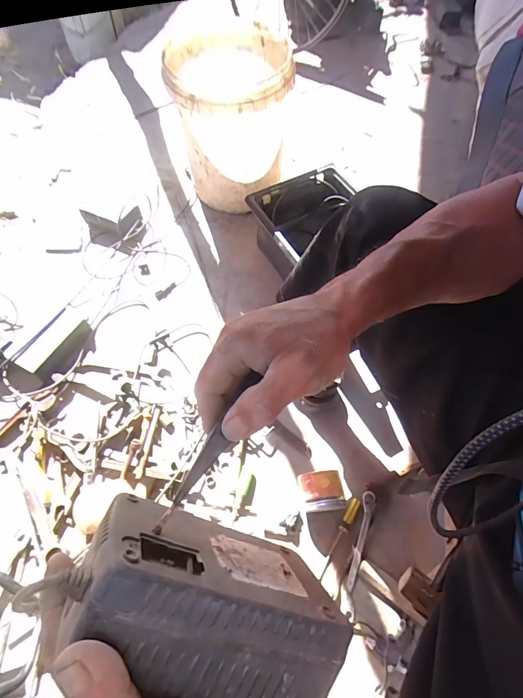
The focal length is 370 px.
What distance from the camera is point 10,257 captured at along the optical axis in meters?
1.019

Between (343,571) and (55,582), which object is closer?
(55,582)

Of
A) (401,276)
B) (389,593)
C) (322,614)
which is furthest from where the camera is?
(389,593)

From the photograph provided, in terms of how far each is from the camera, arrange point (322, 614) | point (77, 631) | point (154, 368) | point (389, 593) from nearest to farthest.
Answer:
1. point (77, 631)
2. point (322, 614)
3. point (389, 593)
4. point (154, 368)

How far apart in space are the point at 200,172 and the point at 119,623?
1029mm

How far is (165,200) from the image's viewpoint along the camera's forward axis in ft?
3.606

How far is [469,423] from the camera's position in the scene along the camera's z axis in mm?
398

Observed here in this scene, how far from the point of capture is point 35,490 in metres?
0.726

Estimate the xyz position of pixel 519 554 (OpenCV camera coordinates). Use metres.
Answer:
(0.215, 0.171, 0.305)

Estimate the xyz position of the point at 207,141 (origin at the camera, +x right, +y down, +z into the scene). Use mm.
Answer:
(-133, -505, 892)

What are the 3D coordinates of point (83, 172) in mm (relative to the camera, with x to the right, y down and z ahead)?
(-569, -564, 1168)

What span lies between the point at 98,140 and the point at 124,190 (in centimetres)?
33.1

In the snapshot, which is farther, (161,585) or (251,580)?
(251,580)

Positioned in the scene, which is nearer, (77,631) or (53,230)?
(77,631)

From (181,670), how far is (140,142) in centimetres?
141.9

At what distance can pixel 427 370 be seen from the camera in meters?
0.405

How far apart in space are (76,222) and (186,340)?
0.520 metres

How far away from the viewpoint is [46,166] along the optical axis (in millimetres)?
1205

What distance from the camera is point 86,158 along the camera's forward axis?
1192 mm

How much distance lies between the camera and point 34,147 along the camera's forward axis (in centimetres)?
126.2

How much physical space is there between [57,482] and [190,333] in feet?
1.373

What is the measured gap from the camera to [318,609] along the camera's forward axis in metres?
0.224

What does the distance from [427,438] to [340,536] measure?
332 mm
